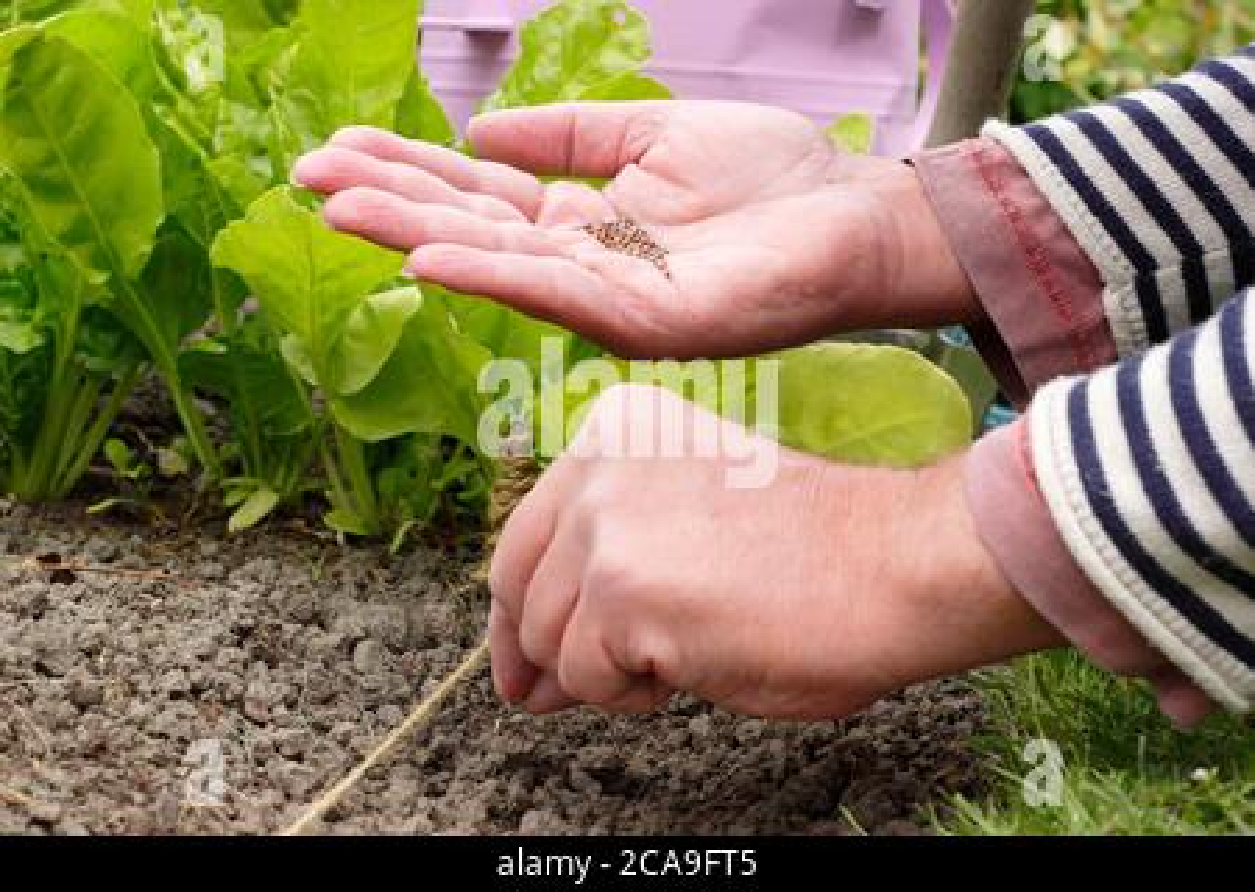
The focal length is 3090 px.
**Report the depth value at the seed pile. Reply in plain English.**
I'd estimate 81.3 cm.

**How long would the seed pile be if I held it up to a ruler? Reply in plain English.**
Looks like 2.5 cm.

